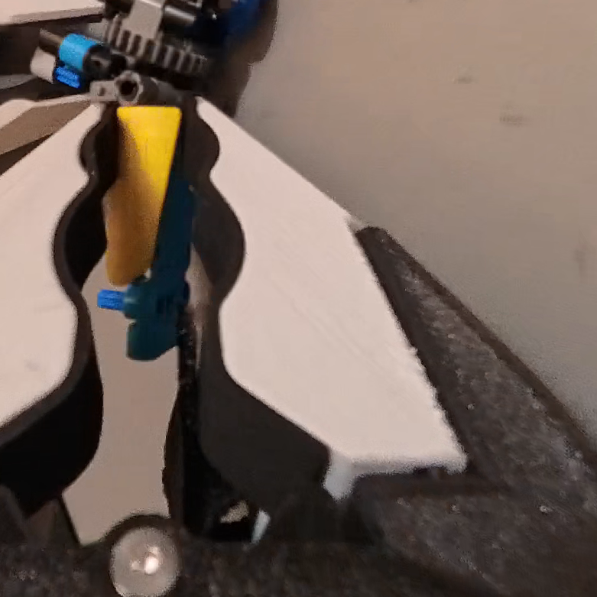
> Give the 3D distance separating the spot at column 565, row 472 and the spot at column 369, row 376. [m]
0.020 meters
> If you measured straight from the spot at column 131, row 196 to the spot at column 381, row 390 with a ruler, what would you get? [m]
Just about 0.071 meters.
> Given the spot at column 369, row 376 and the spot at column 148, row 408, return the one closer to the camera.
That would be the spot at column 369, row 376.
